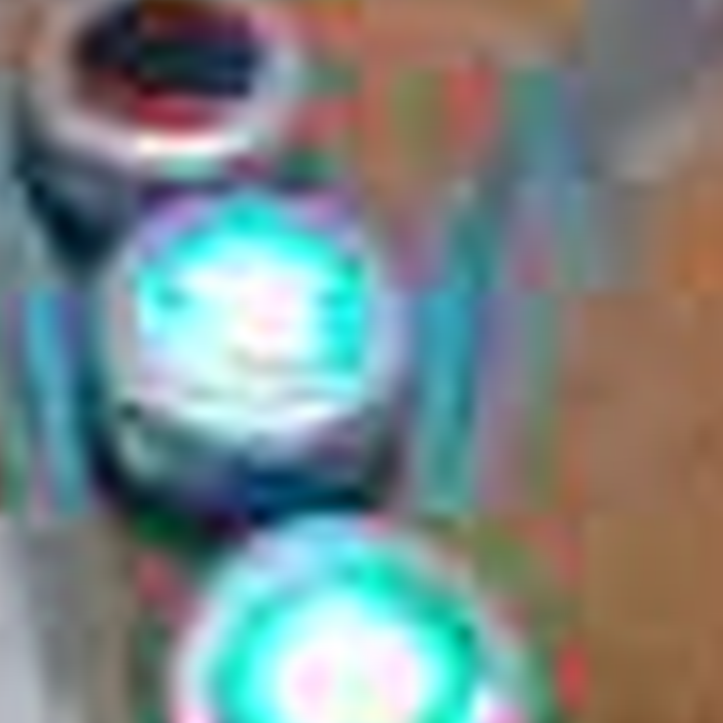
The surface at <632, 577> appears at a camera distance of 296 mm.
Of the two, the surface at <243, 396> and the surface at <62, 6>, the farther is the surface at <62, 6>.
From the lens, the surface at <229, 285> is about 278 mm away.
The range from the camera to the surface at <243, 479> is 274 mm.
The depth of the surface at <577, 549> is 299 mm.
